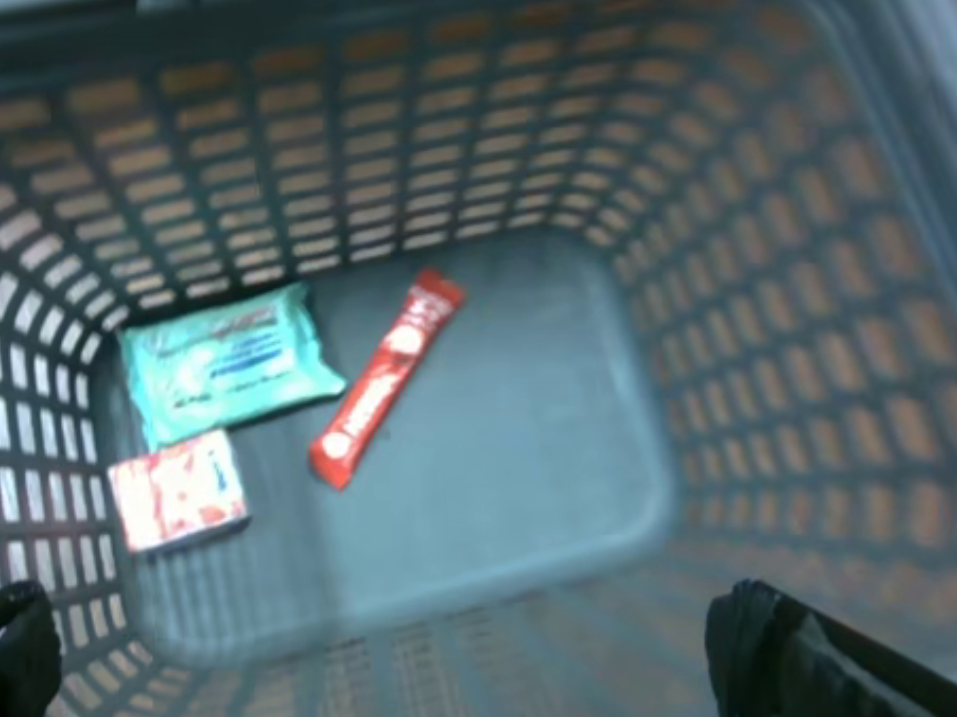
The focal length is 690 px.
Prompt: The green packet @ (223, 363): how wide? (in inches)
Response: I'd say 2.9 inches.

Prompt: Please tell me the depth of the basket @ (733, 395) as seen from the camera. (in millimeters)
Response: The depth is 382 millimeters.

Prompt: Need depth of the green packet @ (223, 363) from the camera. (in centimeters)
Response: Its depth is about 43.5 centimeters.

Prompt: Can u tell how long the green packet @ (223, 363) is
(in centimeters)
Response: It comes to about 12.1 centimeters.

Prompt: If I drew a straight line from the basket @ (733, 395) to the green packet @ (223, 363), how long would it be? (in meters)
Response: About 0.301 meters apart.

